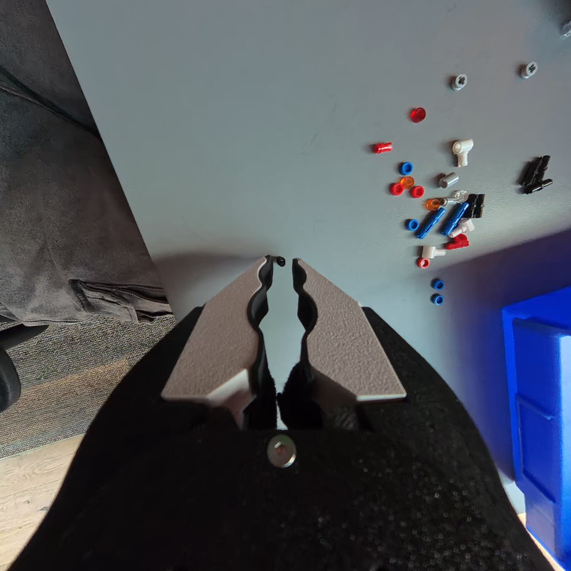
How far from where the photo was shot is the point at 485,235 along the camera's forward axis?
0.175 m

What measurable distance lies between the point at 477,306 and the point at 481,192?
8.5 cm

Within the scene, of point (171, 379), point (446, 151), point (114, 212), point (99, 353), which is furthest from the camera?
point (99, 353)

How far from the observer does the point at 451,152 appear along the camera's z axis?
160mm

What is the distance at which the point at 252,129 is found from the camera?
0.478 feet

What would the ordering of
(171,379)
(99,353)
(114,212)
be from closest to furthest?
1. (171,379)
2. (114,212)
3. (99,353)

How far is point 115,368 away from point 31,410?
380 millimetres

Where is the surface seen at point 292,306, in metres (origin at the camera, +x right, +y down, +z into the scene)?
(0.005, 0.015, 0.172)

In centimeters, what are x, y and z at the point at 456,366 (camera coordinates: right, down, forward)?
(14.1, 6.7, 19.7)

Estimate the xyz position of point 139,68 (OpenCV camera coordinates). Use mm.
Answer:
(-82, -121, 133)

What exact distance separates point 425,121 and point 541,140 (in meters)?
0.087

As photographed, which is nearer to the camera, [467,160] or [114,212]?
[467,160]

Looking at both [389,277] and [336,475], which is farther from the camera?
[389,277]

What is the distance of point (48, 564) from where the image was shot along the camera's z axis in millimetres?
37

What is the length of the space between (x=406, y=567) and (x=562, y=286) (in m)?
0.258

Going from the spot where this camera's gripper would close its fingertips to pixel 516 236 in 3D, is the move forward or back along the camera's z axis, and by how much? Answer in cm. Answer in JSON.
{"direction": "forward", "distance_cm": 2.6}

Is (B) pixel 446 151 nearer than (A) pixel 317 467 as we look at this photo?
No

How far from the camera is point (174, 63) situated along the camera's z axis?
0.135 metres

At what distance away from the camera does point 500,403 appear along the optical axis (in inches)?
8.24

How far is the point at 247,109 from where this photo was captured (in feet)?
0.470

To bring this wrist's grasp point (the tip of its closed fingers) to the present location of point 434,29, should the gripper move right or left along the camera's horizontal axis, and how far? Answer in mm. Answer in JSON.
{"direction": "right", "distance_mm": 91}

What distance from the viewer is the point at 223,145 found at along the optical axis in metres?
0.146

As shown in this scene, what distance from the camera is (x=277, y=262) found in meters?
0.163

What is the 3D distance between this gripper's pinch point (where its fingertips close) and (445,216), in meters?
0.120

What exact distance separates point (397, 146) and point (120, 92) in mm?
168

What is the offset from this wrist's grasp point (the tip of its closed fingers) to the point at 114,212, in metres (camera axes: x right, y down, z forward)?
(-0.189, -0.066, 0.113)

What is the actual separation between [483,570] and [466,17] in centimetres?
24.4
